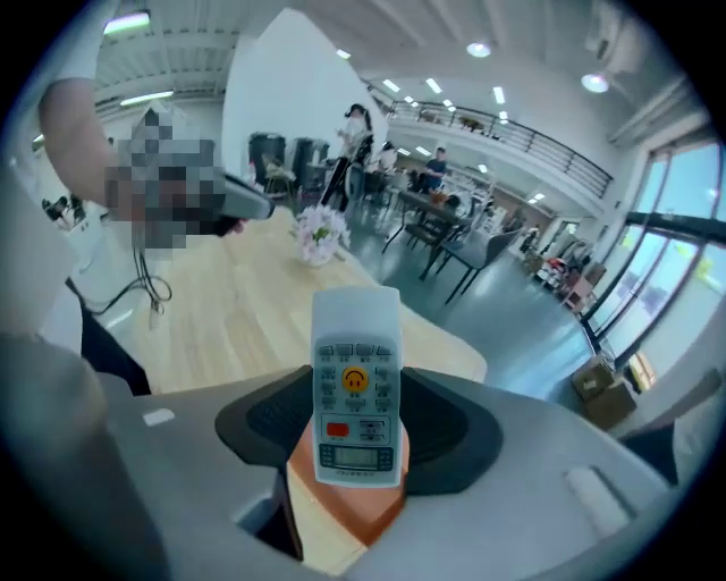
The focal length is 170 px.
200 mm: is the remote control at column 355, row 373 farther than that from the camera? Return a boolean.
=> False
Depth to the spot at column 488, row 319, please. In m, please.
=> Roughly 1.375 m
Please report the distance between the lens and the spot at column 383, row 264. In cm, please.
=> Roughly 161.8 cm
